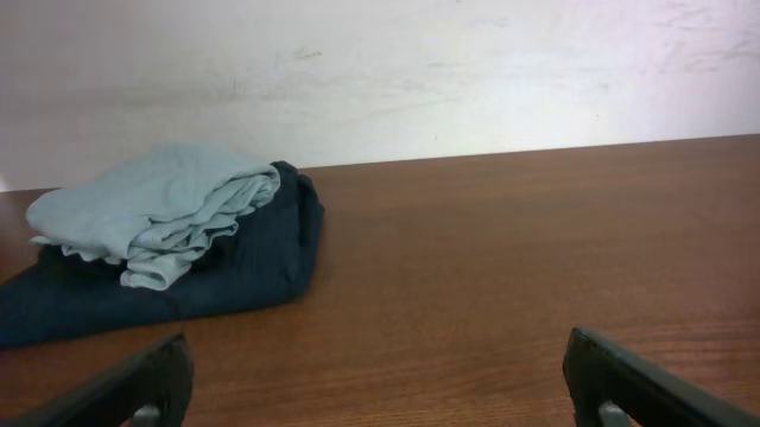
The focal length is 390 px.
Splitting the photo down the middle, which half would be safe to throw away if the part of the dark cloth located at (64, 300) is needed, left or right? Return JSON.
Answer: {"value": "right"}
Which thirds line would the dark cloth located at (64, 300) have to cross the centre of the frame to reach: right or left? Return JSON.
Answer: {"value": "right"}
